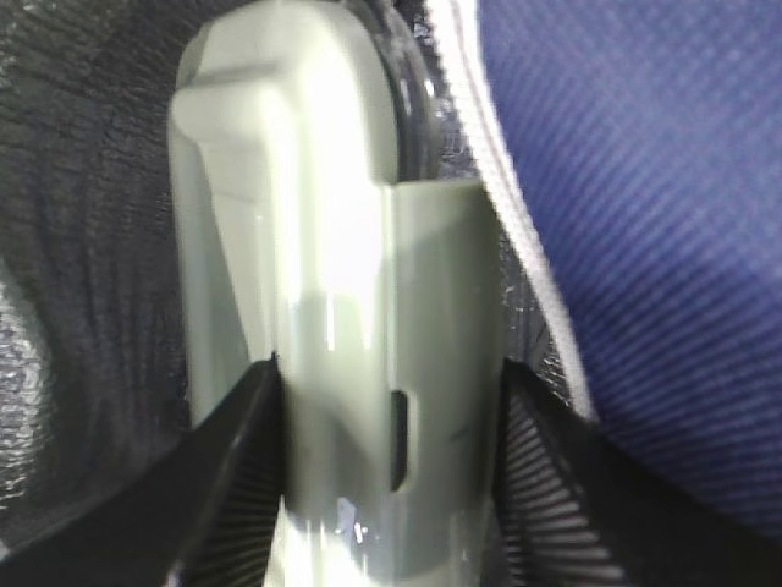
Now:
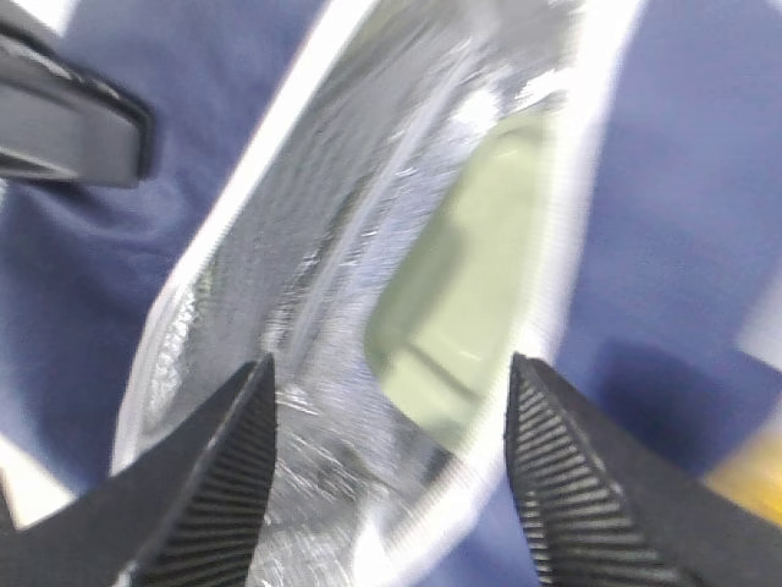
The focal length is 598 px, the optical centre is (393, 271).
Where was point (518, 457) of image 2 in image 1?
on the gripper
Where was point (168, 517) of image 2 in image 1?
on the gripper
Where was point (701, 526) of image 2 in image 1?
on the gripper
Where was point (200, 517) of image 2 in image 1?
on the gripper
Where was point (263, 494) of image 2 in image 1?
on the gripper
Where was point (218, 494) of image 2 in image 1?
on the gripper
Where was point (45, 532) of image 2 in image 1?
on the gripper
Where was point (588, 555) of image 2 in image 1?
on the gripper
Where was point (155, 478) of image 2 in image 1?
on the gripper
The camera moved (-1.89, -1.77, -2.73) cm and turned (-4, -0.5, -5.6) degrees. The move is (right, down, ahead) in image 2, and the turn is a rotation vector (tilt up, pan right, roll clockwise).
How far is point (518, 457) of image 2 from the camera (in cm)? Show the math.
Same point in image 1: it moves with the camera, so can't triangulate
Depth ≈ 11.1 cm
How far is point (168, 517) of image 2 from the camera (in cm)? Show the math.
Same point in image 1: it moves with the camera, so can't triangulate
Depth ≈ 6.9 cm
